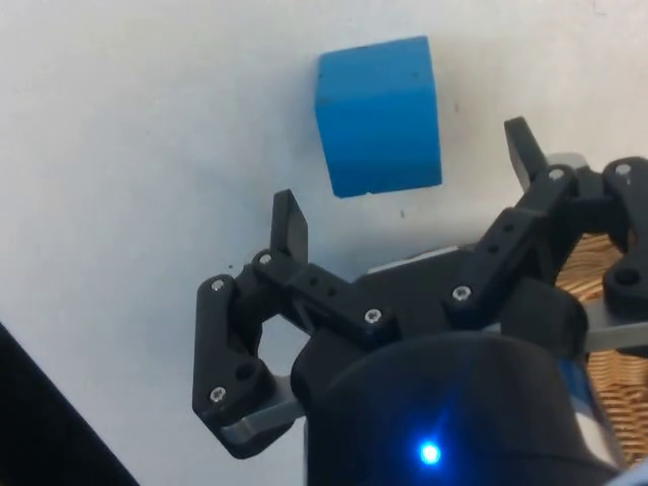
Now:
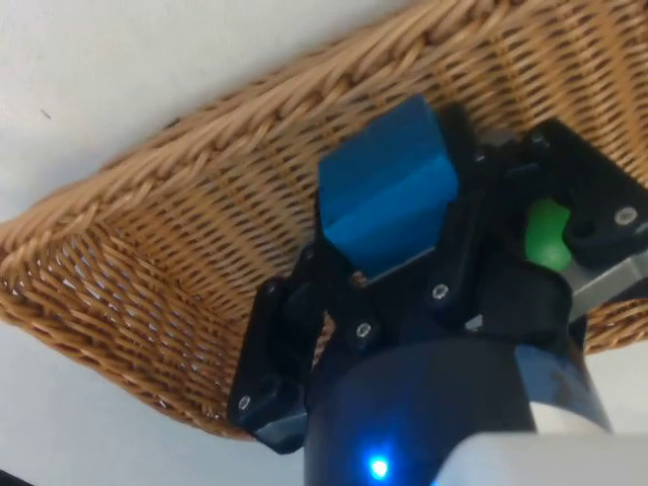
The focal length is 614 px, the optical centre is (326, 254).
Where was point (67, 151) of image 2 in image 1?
[396, 240]
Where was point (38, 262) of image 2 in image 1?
hidden
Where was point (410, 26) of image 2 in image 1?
out of view
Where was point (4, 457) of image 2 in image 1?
[132, 451]
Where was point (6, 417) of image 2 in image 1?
[167, 418]
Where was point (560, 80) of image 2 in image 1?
out of view
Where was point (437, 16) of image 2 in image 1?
out of view
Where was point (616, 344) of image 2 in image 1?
out of view
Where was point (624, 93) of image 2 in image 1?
out of view
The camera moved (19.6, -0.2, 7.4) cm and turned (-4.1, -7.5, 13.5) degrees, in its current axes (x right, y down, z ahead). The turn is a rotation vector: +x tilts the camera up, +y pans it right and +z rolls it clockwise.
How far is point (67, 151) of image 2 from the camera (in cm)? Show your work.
Same point in image 1: (396, 240)
Lens distortion: small
Corrected for the turn = (396, 240) rotated by (4.1, 7.5, -13.5) degrees = (468, 169)
Disparity in x = 468 - 67 = 401 px
Pixels from centre = 468 - 326 = 142 px
Depth = (focal length * move right - pixels from centre * move ahead) / disparity = (614 * 19.6 - 142 * 7.4) / 401 = (12034.4 - 1050.8) / 401 = 10983.6 / 401 = 27.4 cm
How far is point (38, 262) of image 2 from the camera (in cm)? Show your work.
Same point in image 1: hidden, so can't triangulate
Estimated depth: about 25.2 cm
